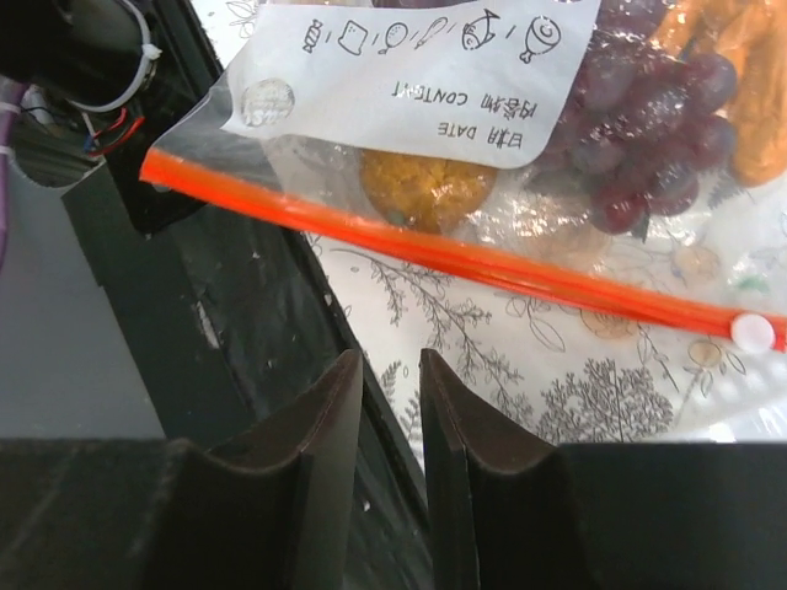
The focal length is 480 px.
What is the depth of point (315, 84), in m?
0.175
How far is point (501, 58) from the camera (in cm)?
14.9
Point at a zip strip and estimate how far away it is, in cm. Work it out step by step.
Pixel: (507, 271)
Endpoints: (143, 167), (729, 328)
Apparent span = sqrt((729 - 143)^2 + (328 - 167)^2) = 608 px
True span ≈ 24.2 cm
Distance from the camera = focal length * true span / apparent span = 480 * 24.2 / 608 = 19.1 cm
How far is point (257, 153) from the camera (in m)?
0.191
